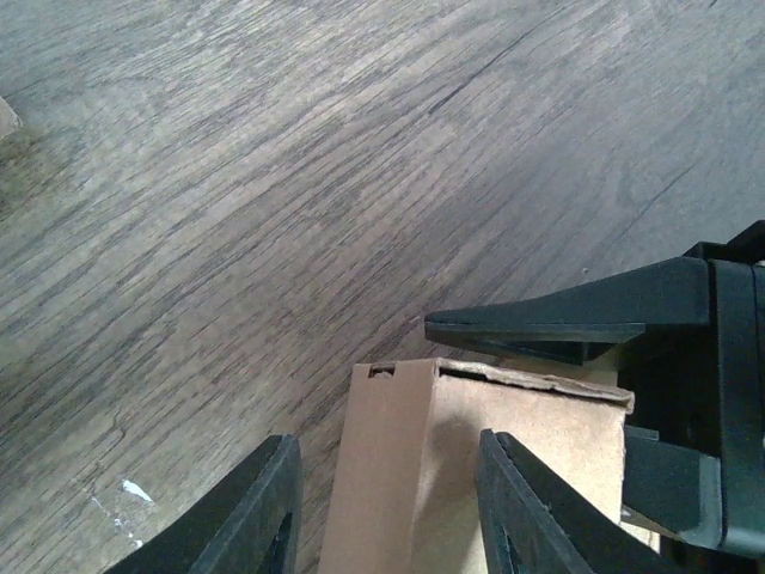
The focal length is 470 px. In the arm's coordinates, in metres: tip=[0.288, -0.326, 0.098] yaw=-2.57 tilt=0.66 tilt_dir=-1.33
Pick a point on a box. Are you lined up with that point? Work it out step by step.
Box: at (402, 517)
Going straight down, the gripper lands at: (334, 424)
Error right in the picture ~ 0.004 m
Error up in the picture ~ -0.014 m
Picture right, in the arm's axes = (cos(yaw), sin(yaw)) = (cos(-2.57), sin(-2.57)) = (-0.841, -0.541)
Picture up, in the arm's axes = (-sin(yaw), cos(yaw)) = (0.541, -0.841)
Move = error right * picture right + error up * picture up = 0.004 * (-0.841, -0.541) + (-0.014) * (0.541, -0.841) = (-0.011, 0.010) m
Target = tip + move = (0.288, -0.326) + (-0.011, 0.010) = (0.277, -0.316) m
Length of the move = sqrt((-0.011)**2 + 0.010**2) = 0.015 m
Lined up (within 0.02 m)? 0.015 < 0.02, so yes
